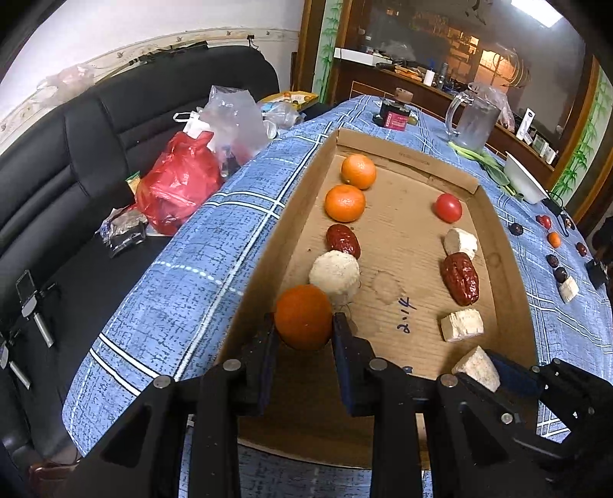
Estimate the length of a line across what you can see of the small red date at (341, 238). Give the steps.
True size ~ 2.4 cm
Endpoints: (326, 233), (359, 245)
Size in the image = sqrt((359 - 326)**2 + (245 - 233)**2) = 35 px
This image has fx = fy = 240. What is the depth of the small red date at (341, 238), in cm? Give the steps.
Depth = focal length * true size / size in the image = 240 * 2.4 / 35 = 16.5 cm
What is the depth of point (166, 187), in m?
0.463
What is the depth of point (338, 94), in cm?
105.3
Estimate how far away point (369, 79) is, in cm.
87.9
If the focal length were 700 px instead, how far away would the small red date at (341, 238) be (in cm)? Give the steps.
Depth = focal length * true size / size in the image = 700 * 2.4 / 35 = 48.0 cm
